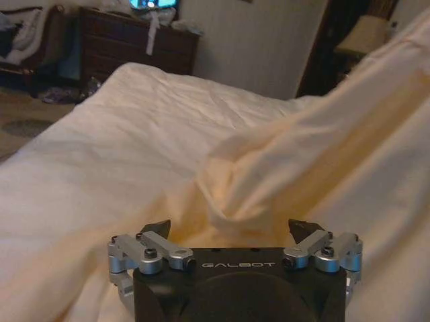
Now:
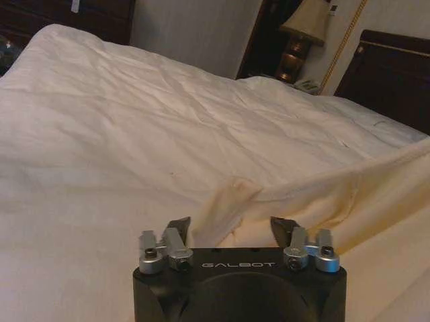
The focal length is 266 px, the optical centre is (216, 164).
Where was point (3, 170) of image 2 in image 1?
[79, 148]
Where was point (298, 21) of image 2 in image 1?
[354, 41]
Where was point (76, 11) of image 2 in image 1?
[150, 53]
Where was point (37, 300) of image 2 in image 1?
[86, 209]
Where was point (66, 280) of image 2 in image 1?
[105, 204]
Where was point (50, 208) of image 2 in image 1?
[103, 169]
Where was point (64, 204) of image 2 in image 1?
[112, 168]
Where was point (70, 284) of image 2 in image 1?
[107, 206]
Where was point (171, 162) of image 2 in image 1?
[198, 153]
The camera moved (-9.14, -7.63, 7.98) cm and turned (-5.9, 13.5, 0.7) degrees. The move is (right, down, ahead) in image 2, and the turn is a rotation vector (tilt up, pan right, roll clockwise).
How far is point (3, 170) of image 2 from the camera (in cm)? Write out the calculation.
In image 1: (79, 148)
Lens distortion: small
With the camera's turn undone = (79, 148) rotated by (5.9, -13.5, -0.7) degrees = (-16, 117)
Disparity in y = 117 − 170 = -53 px
Pixels from centre = 117 − 164 = -47 px
Depth = (focal length × move down − pixels from centre × move ahead) / disparity = (266 × (-7.63) − (-47) × 7.98) / (-53) = (-2029.58 − (-375.06)) / (-53) = -1654.52 / (-53) = 31.2 cm
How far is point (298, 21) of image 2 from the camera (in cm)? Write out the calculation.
In image 1: (354, 41)
Lens distortion: small
With the camera's turn undone = (354, 41) rotated by (5.9, -13.5, -0.7) degrees = (285, 17)
Disparity in x = 285 − 298 = -13 px
Pixels from centre = 285 − 216 = 69 px
Depth = (focal length × move right − pixels from centre × move ahead) / disparity = (266 × (-9.14) − 69 × 7.98) / (-13) = (-2431.24 − 550.62) / (-13) = -2981.86 / (-13) = 229.4 cm
